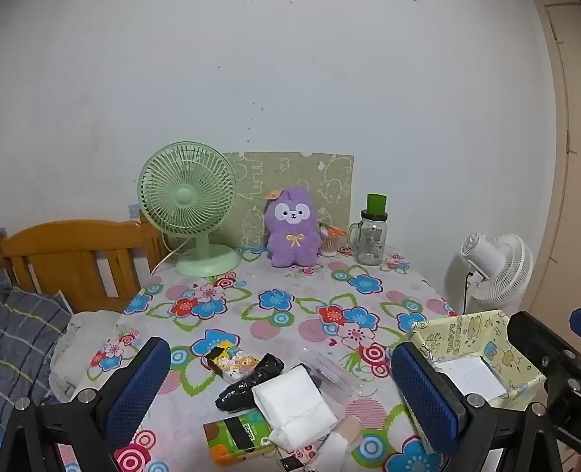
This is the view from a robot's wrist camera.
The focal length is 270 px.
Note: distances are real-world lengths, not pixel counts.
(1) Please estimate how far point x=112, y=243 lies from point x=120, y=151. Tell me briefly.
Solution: The straight-line distance between point x=112, y=243 and point x=120, y=151 is 29.2cm.
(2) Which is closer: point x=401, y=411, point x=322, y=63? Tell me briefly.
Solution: Depth-wise, of point x=401, y=411 and point x=322, y=63, the nearer is point x=401, y=411.
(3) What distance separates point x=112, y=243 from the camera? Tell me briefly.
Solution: The range from the camera to point x=112, y=243 is 71.6cm.
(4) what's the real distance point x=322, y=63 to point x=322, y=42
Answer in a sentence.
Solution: The actual distance between point x=322, y=63 and point x=322, y=42 is close to 7.4cm.
